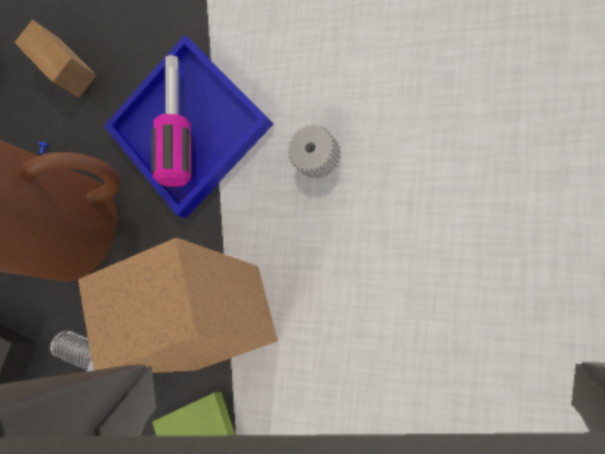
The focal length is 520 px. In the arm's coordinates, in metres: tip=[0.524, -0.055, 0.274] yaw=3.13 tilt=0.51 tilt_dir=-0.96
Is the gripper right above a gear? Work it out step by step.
Gear: at (314, 151)
Going straight down, the gripper lands at: (458, 365)
Error right in the picture ≈ -0.086 m
Error up in the picture ≈ 0.135 m
Picture right, in the arm's axes = (cos(yaw), sin(yaw)) = (cos(3.13), sin(3.13)) = (-1.000, 0.012)
Picture up, in the arm's axes = (-sin(yaw), cos(yaw)) = (-0.012, -1.000)
Move = error right × picture right + error up × picture up = -0.086 × (-1.000, 0.012) + 0.135 × (-0.012, -1.000) = (0.084, -0.136) m
Goal = tip + move = (0.524, -0.055) + (0.084, -0.136) = (0.608, -0.191) m
Length of the move = √(0.084² + (-0.136)²) = 0.160 m
Lined up (within 0.02 m)? 0.160 ≥ 0.02, so no
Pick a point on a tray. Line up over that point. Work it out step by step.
Tray: at (207, 116)
Going straight down, the gripper lands at: (458, 365)
Error right in the picture ≈ -0.173 m
Error up in the picture ≈ 0.179 m
Picture right, in the arm's axes = (cos(yaw), sin(yaw)) = (cos(3.13), sin(3.13)) = (-1.000, 0.012)
Picture up, in the arm's axes = (-sin(yaw), cos(yaw)) = (-0.012, -1.000)
Move = error right × picture right + error up × picture up = -0.173 × (-1.000, 0.012) + 0.179 × (-0.012, -1.000) = (0.171, -0.181) m
Goal = tip + move = (0.524, -0.055) + (0.171, -0.181) = (0.695, -0.236) m
Length of the move = √(0.171² + (-0.181)²) = 0.249 m
Lined up to begin with (within 0.02 m)? 0.249 ≥ 0.02, so no
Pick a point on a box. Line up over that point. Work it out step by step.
Box: at (175, 309)
Going straight down, the gripper lands at: (458, 365)
Error right in the picture ≈ -0.128 m
Error up in the picture ≈ 0.029 m
Picture right, in the arm's axes = (cos(yaw), sin(yaw)) = (cos(3.13), sin(3.13)) = (-1.000, 0.012)
Picture up, in the arm's axes = (-sin(yaw), cos(yaw)) = (-0.012, -1.000)
Move = error right × picture right + error up × picture up = -0.128 × (-1.000, 0.012) + 0.029 × (-0.012, -1.000) = (0.128, -0.031) m
Goal = tip + move = (0.524, -0.055) + (0.128, -0.031) = (0.652, -0.086) m
Length of the move = √(0.128² + (-0.031)²) = 0.132 m
Lined up to begin with (within 0.02 m)? 0.132 ≥ 0.02, so no
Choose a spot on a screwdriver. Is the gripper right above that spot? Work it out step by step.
Screwdriver: at (172, 136)
Going straight down, the gripper lands at: (458, 365)
Error right in the picture ≈ -0.185 m
Error up in the picture ≈ 0.154 m
Picture right, in the arm's axes = (cos(yaw), sin(yaw)) = (cos(3.13), sin(3.13)) = (-1.000, 0.012)
Picture up, in the arm's axes = (-sin(yaw), cos(yaw)) = (-0.012, -1.000)
Move = error right × picture right + error up × picture up = -0.185 × (-1.000, 0.012) + 0.154 × (-0.012, -1.000) = (0.183, -0.156) m
Goal = tip + move = (0.524, -0.055) + (0.183, -0.156) = (0.707, -0.211) m
Length of the move = √(0.183² + (-0.156)²) = 0.240 m
Lined up (within 0.02 m)? 0.240 ≥ 0.02, so no
